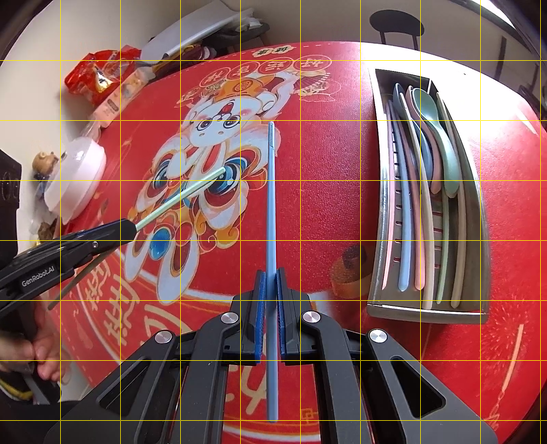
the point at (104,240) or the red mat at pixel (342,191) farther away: the red mat at pixel (342,191)
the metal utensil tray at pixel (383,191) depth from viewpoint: 12.9 cm
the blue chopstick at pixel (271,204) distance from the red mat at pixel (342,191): 8.0 cm
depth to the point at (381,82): 20.2 cm
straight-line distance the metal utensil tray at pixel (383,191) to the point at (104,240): 20.4 cm
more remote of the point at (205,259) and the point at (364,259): the point at (205,259)
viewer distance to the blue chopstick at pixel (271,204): 14.0 cm
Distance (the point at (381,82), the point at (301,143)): 15.2 cm
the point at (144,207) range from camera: 25.7 cm
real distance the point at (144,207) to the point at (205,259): 13.9 cm
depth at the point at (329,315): 14.6 cm
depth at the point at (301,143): 21.9 cm
